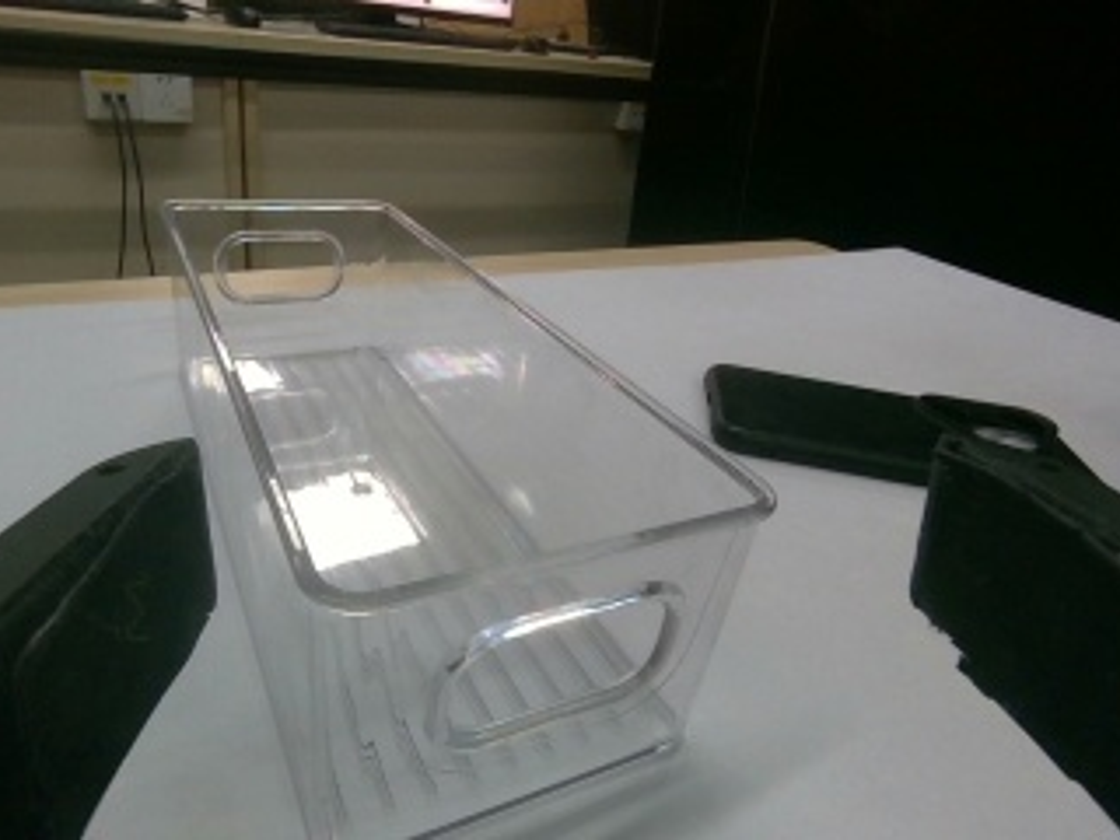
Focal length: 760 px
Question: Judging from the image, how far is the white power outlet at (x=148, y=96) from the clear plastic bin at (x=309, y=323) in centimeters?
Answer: That's roughly 117.0 centimeters.

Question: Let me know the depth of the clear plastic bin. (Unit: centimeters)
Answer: About 36.5 centimeters from the camera.

